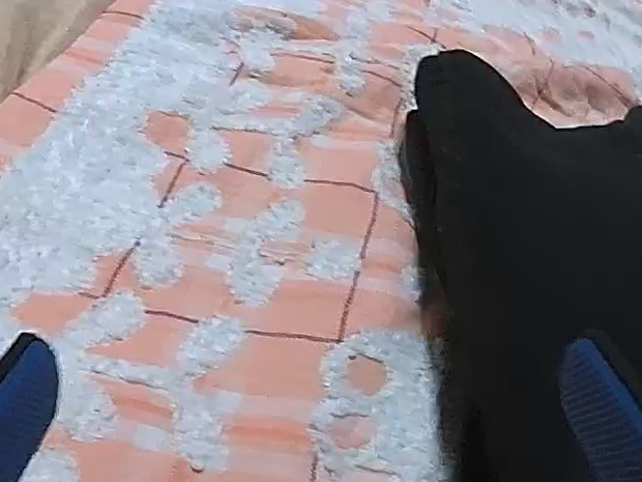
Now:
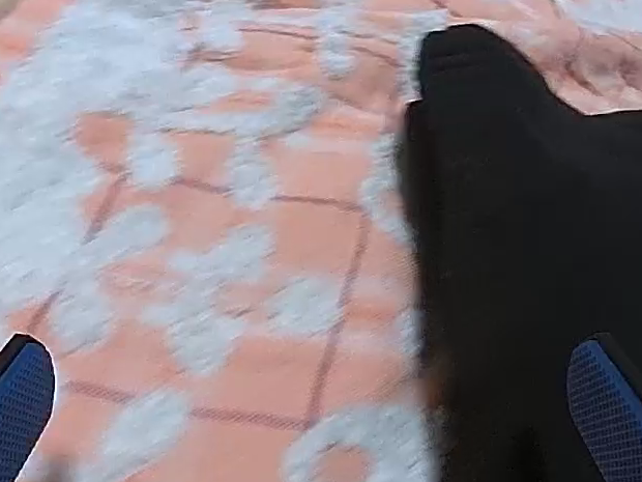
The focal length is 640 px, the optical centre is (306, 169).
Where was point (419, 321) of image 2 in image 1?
[420, 274]
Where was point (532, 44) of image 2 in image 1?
[510, 71]
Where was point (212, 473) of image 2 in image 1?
[265, 375]
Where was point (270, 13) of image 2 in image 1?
[296, 43]
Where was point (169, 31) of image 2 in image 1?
[216, 53]
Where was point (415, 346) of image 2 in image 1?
[418, 292]
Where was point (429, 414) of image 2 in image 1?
[430, 342]
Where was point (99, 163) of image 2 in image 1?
[166, 150]
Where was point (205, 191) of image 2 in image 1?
[250, 174]
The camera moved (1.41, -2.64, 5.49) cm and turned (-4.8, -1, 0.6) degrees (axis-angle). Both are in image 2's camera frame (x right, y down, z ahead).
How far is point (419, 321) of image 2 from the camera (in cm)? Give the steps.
In image 1: (420, 274)
Lens distortion: small
Corrected for the turn = (420, 274) rotated by (4.8, 1, -0.6) degrees = (431, 219)
Disparity in y = 219 − 321 = -102 px
Pixels from centre = 219 − 169 = 50 px
Depth = (focal length × move down − pixels from centre × move ahead) / disparity = (640 × (-2.64) − 50 × 5.49) / (-102) = (-1689.6 − 274.5) / (-102) = -1964.1 / (-102) = 19.3 cm
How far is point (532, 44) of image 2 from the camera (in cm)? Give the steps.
In image 1: (510, 71)
Lens distortion: too large to triangulate
Estimated depth ≈ 28.3 cm
